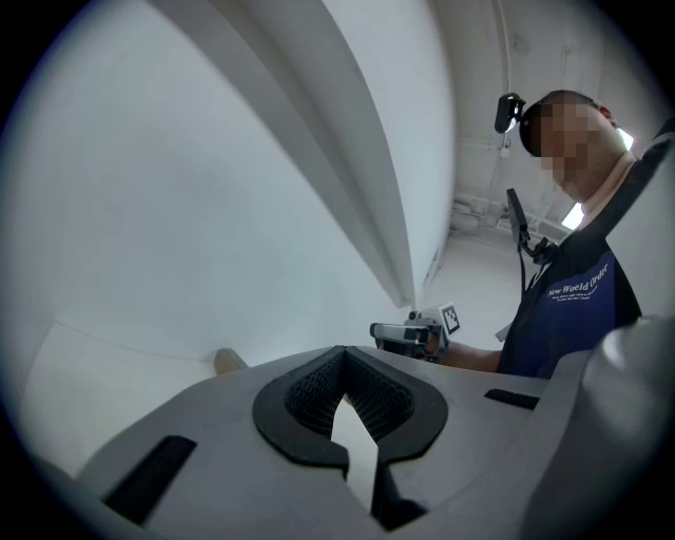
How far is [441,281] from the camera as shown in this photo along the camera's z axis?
2.539 m

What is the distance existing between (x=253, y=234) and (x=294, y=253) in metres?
0.149

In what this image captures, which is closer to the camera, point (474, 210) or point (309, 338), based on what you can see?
point (309, 338)

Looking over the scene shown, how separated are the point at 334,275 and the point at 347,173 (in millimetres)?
420

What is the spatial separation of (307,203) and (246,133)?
0.254m

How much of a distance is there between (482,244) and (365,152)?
3289mm

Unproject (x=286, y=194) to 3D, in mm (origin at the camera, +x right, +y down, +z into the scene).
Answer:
(-149, -207, 404)

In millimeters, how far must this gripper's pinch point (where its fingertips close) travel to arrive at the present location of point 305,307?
530

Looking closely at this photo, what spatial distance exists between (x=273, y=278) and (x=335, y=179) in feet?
1.310

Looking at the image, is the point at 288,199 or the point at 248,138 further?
the point at 288,199

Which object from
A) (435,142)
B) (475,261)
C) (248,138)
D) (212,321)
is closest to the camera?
(248,138)

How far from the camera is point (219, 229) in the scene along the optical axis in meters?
0.304

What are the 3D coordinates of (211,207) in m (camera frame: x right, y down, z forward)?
(-0.275, -0.134, 0.274)

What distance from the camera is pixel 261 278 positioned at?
0.427 m

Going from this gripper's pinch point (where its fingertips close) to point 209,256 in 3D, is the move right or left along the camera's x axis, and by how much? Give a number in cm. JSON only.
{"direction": "left", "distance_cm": 30.6}

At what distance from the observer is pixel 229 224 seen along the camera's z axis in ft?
1.039

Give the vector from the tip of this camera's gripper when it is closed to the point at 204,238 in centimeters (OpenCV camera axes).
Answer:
(-30.5, -12.1, 17.3)

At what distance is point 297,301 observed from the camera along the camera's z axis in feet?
1.861

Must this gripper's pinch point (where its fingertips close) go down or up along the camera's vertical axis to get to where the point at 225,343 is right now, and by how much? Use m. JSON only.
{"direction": "down", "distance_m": 0.162}

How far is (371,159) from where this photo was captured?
0.446 m

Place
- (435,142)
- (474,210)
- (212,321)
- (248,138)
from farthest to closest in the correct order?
(474,210) > (435,142) > (212,321) > (248,138)

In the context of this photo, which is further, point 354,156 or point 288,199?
point 354,156

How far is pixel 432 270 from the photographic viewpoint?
89.39 inches

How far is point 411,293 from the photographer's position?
5.284 ft

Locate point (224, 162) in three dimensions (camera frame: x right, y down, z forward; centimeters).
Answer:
(-24.8, -22.8, 25.8)

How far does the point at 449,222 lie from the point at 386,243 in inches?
87.18

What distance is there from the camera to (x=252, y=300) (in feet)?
1.393
